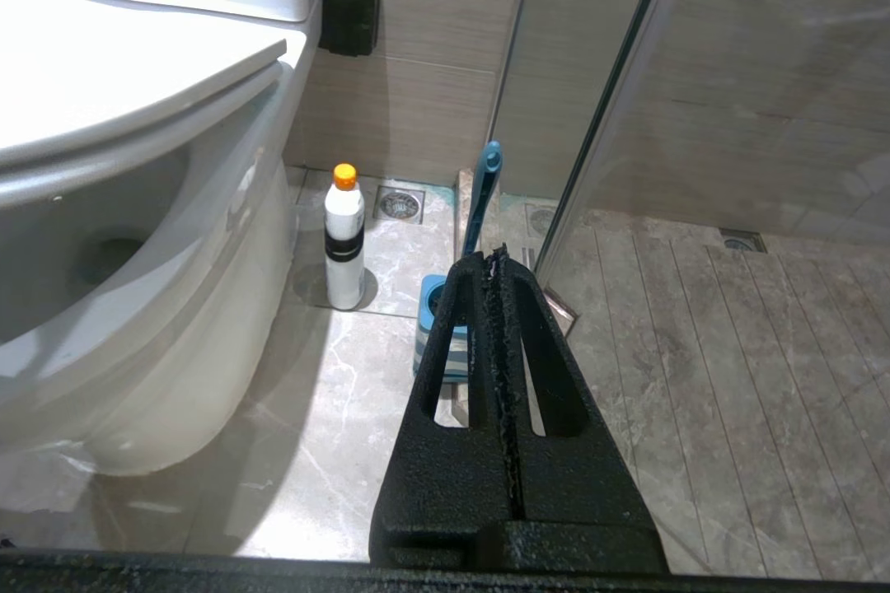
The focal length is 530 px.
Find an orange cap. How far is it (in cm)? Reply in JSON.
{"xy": [344, 175], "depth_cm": 74.1}
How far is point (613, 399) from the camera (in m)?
0.851
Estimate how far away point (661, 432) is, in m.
0.821
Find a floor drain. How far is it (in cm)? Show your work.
Location: (399, 204)
Opposite edges: (376, 201), (422, 207)
Size in pixels = √((422 - 376)² + (207 - 201)²) = 46 px
Physical size ≈ 9.8 cm
Distance = focal length × physical size / size in pixels = 530 × 9.8 / 46 = 112.9 cm
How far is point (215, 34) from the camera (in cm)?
57.7
